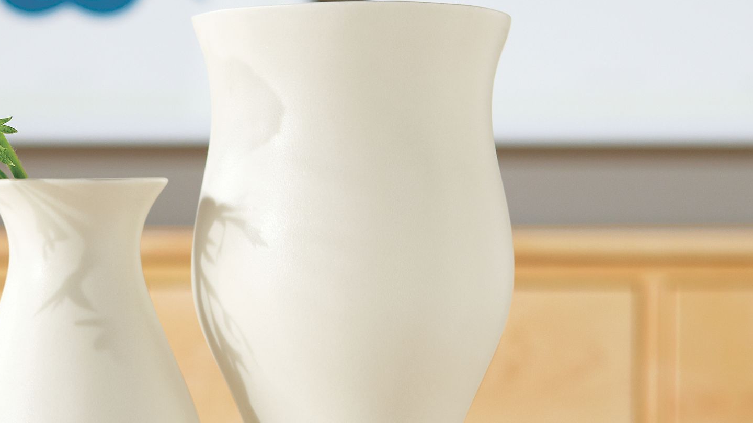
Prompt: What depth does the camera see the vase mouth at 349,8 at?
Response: Roughly 0.631 metres.

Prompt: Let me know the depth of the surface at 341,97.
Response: Roughly 0.643 metres.

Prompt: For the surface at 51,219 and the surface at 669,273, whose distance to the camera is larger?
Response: The surface at 669,273.

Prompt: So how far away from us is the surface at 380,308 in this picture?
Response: Roughly 0.638 metres.

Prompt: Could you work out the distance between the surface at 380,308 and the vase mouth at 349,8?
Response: Roughly 0.090 metres.

